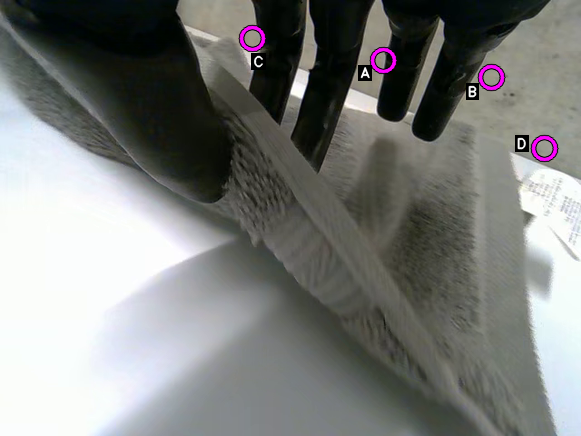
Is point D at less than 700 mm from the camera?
Yep.

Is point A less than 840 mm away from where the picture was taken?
Yep.

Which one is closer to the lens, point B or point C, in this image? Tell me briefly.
Should be point B.

